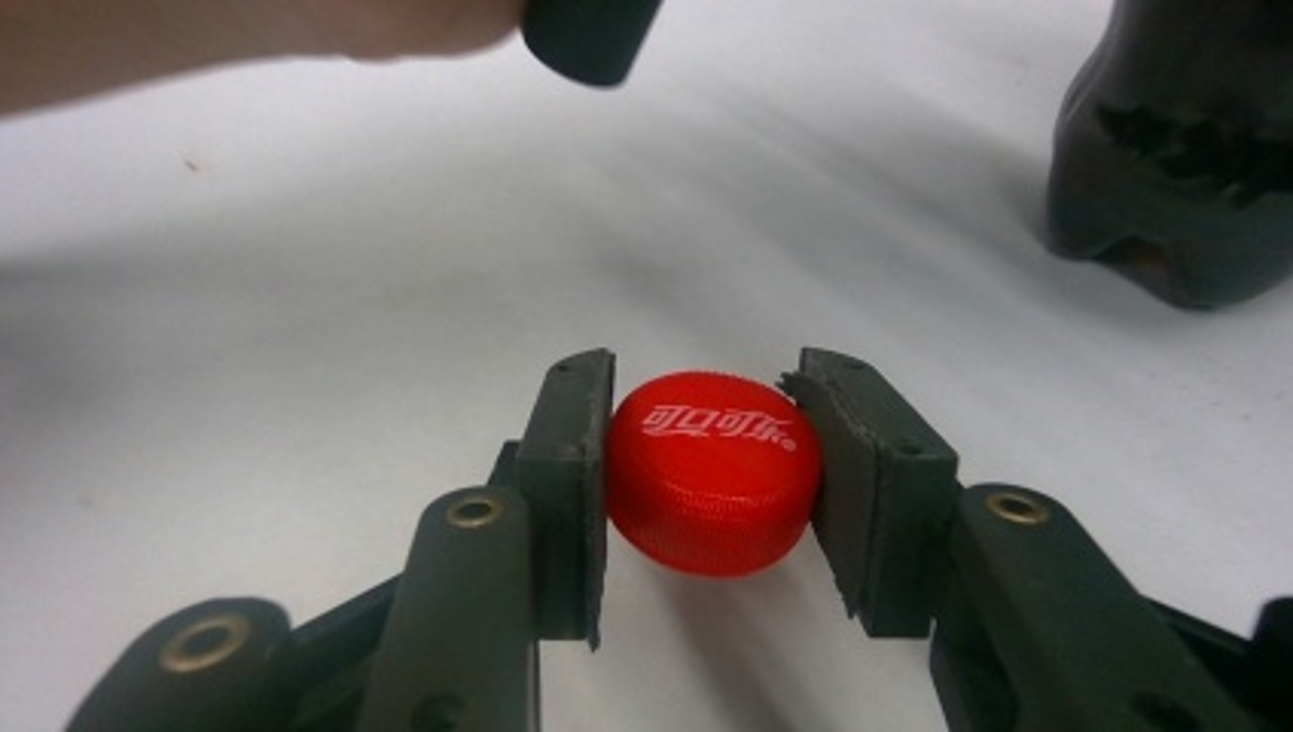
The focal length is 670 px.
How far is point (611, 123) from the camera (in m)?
0.210
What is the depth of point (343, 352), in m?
0.164
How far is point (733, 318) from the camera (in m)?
0.155
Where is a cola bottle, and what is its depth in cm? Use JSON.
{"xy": [1169, 190], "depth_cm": 12.2}
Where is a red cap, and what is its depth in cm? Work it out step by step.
Position in the image: (712, 443)
Endpoints: (713, 373), (713, 574)
Size in the image = 574 - 373 = 201 px
Actual size ~ 2.6 cm
Distance = focal length * actual size / size in the image = 670 * 2.6 / 201 = 8.7 cm
